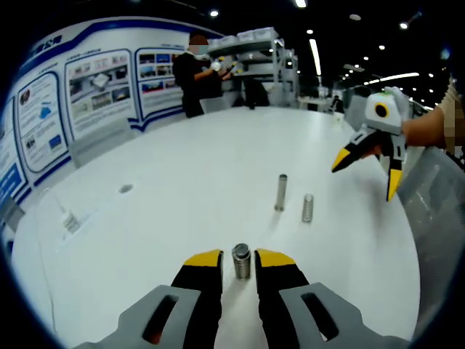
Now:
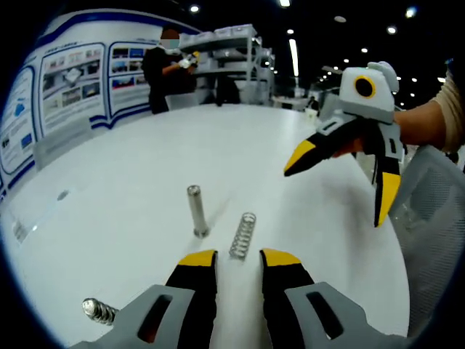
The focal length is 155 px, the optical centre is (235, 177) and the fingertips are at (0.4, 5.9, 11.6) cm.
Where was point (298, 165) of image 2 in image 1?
[339, 166]
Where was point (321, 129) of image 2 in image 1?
[353, 139]
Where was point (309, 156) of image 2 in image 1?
[346, 159]
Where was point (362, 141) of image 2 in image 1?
[380, 147]
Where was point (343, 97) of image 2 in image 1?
[367, 116]
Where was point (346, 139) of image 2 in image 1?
[369, 146]
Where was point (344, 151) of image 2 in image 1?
[368, 154]
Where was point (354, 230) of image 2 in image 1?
[374, 214]
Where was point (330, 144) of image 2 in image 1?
[359, 150]
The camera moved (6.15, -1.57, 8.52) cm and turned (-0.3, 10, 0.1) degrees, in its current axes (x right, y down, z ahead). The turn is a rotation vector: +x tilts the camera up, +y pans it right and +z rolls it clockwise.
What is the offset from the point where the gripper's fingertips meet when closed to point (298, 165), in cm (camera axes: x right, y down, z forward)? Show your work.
In image 1: (339, 166)
Lens distortion: too large to triangulate
Depth by eye ≈ 15.4 cm
Right of the camera ≈ 6.7 cm
Down from the camera ≈ -1.3 cm
Offset = (right, down, depth) − fingertips = (6.7, -1.3, 15.4) − (0.4, 5.9, 11.6) = (6.3, -7.2, 3.8) cm
Between the fingers? no
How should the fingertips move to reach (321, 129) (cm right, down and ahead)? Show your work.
In image 1: (353, 139)
Lens distortion: too large to triangulate
Depth by eye ≈ 16.4 cm
Right of the camera ≈ 10.8 cm
Down from the camera ≈ -6.1 cm
Offset = (right, down, depth) − fingertips = (10.8, -6.1, 16.4) − (0.4, 5.9, 11.6) = (10.4, -12.0, 4.8) cm
Between the fingers? no
